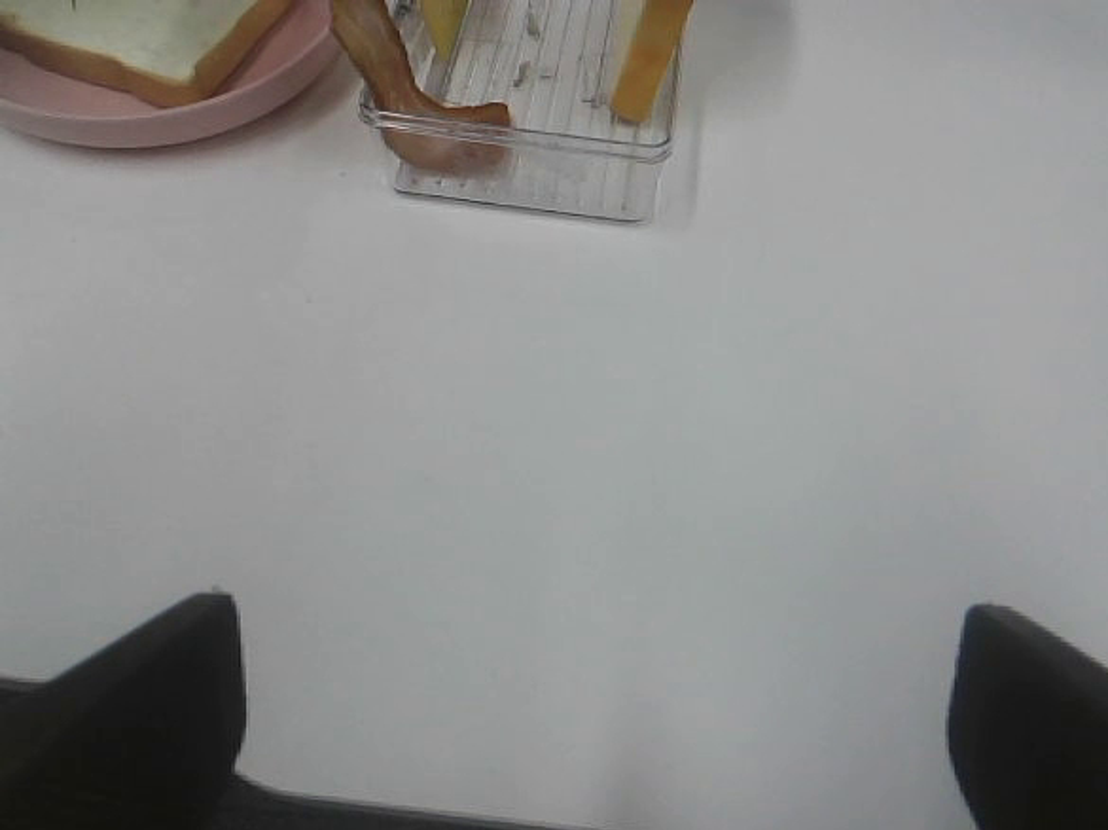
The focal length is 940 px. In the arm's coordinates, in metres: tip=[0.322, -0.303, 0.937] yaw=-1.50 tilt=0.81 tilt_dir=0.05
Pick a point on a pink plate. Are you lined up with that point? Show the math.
Pink plate: pixel (48, 105)
Where the gripper would land if it went straight down: (580, 790)
Offset right in the image ≈ -0.244 m
Offset up in the image ≈ 0.295 m
Image right, in the arm's axes = (cos(yaw), sin(yaw)) = (cos(-1.50), sin(-1.50)) = (0.071, -0.997)
Image up, in the arm's axes = (-sin(yaw), cos(yaw)) = (0.997, 0.071)
Move = offset right × image right + offset up × image up = -0.244 × (0.071, -0.997) + 0.295 × (0.997, 0.071) = (0.277, 0.264) m
Target = tip + move = (0.322, -0.303) + (0.277, 0.264) = (0.599, -0.039) m
Length of the move = √(0.277² + 0.264²) = 0.383 m
Lined up (within 0.02 m)? 0.383 ≥ 0.02, so no
